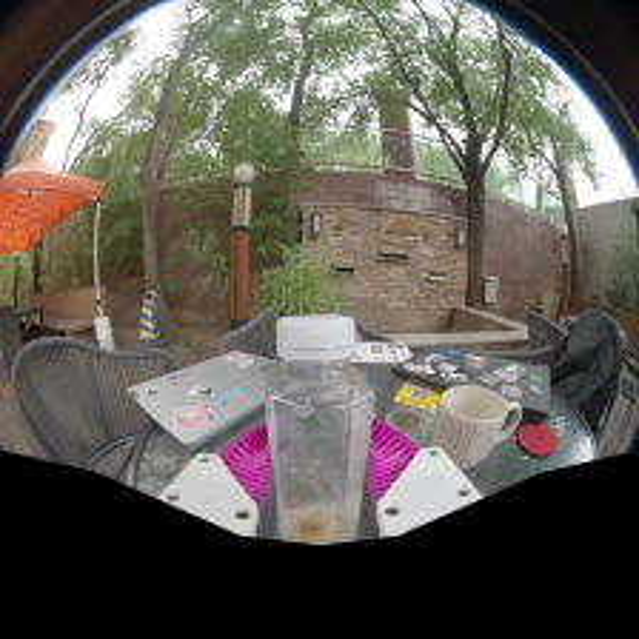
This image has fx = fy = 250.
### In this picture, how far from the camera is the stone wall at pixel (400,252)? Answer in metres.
3.30 meters or so.

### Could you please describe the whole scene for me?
This is an outdoor patio with a glass table holding sticker-covered laptops, a striped mug and a clear bottle with a white cap. Mesh-backed chairs stand around the table, and an orange canopy is on the left. Behind are leafy trees, a post lamp and a wall with a stone-faced section.

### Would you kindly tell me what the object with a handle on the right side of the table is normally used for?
Drinking hot beverages

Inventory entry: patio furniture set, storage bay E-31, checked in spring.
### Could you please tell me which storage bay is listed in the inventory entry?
Bay E-31

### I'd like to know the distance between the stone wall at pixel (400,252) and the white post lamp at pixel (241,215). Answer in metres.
The distance is about 2.19 meters.

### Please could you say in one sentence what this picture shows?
The picture shows a fisheye view of an outdoor seating area with several items on a table, surrounded by chairs, trees and a wall.

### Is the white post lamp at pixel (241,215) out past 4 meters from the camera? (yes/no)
no

